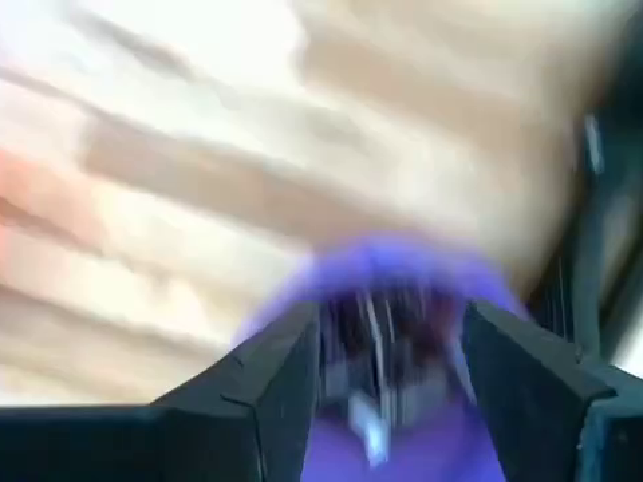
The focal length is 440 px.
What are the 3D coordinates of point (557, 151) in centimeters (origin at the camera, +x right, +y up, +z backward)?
(15.7, 5.9, -27.4)

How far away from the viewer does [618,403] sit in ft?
0.180

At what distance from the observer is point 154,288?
29.8 centimetres

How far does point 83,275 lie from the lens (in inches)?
11.65

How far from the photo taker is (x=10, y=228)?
0.946 feet

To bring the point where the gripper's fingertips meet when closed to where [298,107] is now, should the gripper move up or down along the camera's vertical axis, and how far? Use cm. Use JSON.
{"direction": "up", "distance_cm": 10.1}

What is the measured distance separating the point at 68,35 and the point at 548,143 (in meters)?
0.300

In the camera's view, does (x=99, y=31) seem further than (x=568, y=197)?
No

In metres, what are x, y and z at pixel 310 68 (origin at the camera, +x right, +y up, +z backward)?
(-0.006, 0.104, -0.264)

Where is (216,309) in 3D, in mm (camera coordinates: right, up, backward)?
(-71, -47, -302)

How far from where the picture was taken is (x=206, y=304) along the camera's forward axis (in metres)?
0.301

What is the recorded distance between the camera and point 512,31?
0.257 meters

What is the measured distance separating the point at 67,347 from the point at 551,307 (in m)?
0.332

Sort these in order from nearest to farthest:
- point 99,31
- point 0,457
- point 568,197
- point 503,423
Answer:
1. point 0,457
2. point 503,423
3. point 99,31
4. point 568,197

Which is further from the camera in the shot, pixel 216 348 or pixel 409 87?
pixel 216 348

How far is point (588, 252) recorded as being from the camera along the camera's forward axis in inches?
10.54

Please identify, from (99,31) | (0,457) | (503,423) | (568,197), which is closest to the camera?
(0,457)

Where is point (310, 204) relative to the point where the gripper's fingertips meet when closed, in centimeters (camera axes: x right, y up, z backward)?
(-2.6, 4.2, -17.6)

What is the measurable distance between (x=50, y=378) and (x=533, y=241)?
1.143 ft

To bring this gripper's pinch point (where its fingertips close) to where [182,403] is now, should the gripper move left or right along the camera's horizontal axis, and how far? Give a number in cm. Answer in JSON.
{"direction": "left", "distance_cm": 3.8}

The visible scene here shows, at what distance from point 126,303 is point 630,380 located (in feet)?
0.977

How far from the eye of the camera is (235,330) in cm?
30.5

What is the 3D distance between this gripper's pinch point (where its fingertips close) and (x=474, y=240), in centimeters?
20.1

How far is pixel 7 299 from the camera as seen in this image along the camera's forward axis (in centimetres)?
30.0

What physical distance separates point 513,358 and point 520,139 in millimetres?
236

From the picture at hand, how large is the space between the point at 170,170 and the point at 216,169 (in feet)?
0.092

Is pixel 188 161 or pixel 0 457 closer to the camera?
pixel 0 457
